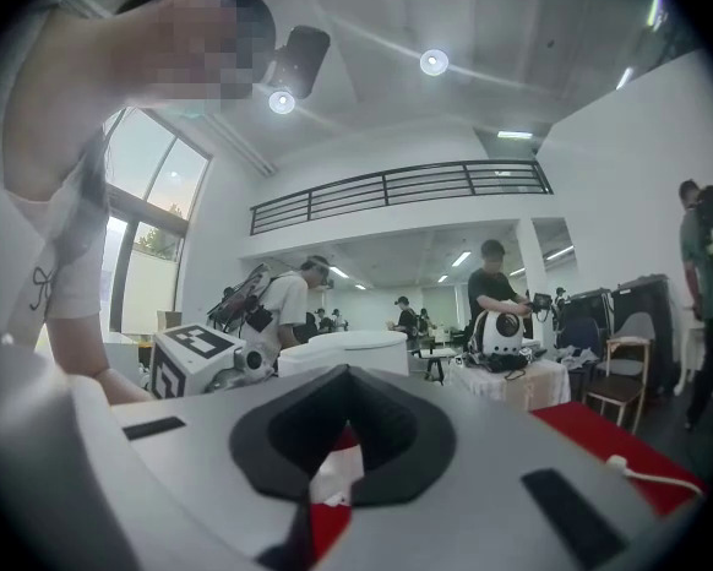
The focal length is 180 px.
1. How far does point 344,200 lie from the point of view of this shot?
327.4 centimetres
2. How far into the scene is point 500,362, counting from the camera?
97.0 centimetres
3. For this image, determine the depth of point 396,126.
324.6 centimetres
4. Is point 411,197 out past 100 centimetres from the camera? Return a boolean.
True
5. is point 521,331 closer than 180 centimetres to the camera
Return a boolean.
True
